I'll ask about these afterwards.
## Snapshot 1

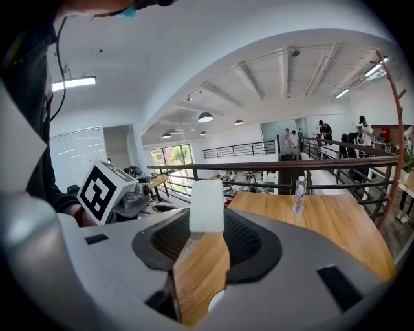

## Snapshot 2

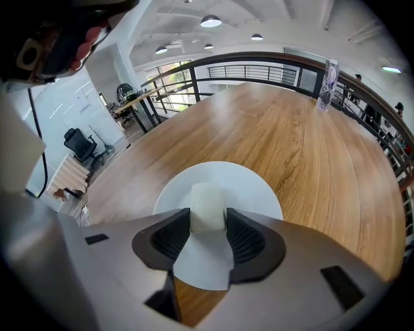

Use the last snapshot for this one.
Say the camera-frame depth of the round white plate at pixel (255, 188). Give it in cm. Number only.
11

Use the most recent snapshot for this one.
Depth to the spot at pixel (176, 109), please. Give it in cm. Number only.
177

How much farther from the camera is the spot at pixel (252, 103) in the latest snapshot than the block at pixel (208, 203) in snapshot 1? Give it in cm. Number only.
19

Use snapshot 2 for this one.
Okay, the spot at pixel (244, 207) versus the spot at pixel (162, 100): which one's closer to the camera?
spot at pixel (244, 207)

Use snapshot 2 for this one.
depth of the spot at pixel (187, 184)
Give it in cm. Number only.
13

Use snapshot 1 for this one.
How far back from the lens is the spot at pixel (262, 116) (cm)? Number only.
486

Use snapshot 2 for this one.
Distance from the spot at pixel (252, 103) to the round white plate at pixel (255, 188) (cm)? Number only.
31

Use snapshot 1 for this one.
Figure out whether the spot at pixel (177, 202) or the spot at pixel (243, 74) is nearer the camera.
spot at pixel (177, 202)

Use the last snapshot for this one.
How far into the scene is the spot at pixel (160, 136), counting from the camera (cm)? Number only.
24

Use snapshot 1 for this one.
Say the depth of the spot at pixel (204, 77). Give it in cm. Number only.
97

